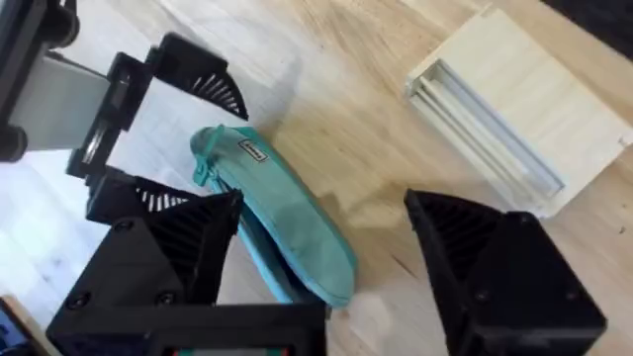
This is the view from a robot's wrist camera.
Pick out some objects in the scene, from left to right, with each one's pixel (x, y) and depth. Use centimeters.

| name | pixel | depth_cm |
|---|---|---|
| teal pencil case | [297, 249] | 33.3 |
| light wooden box | [533, 131] | 33.4 |

